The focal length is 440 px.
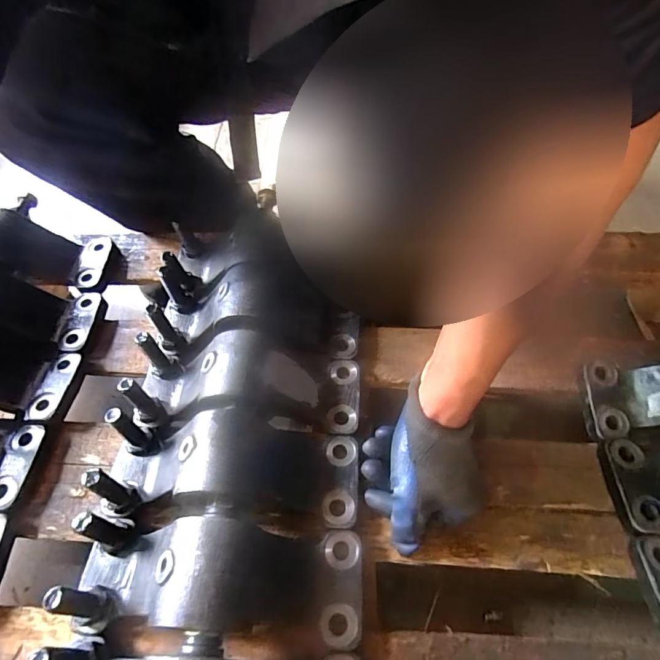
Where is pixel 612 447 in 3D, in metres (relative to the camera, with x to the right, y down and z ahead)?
(0.266, 0.111, 0.410)

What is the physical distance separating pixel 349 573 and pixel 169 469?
17.0cm

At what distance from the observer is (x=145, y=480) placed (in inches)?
15.44

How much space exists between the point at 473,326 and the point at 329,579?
23.0 cm

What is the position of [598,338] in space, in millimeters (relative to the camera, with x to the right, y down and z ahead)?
(312, 10, 506)

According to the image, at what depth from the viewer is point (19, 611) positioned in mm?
360

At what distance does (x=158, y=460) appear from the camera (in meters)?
0.399

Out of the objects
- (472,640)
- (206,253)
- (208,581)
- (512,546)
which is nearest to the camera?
(208,581)

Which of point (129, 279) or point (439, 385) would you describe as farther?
point (129, 279)

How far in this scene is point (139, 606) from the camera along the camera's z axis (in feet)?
1.053

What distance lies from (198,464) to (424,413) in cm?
18.5

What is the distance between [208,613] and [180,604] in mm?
20

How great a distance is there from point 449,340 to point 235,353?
0.615 feet

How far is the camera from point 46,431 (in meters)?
0.433

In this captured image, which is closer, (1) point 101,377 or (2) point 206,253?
(1) point 101,377

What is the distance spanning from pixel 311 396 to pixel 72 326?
29.1 centimetres

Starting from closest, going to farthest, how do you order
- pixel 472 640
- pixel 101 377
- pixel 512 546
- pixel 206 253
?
pixel 472 640, pixel 512 546, pixel 101 377, pixel 206 253

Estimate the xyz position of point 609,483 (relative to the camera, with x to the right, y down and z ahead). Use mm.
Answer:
(259, 142, 403)

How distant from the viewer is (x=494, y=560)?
376mm

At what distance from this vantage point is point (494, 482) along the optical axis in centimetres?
41.0

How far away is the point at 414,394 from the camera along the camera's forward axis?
1.202 ft

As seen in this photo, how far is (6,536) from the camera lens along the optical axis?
0.379 m

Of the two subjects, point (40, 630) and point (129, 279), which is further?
point (129, 279)
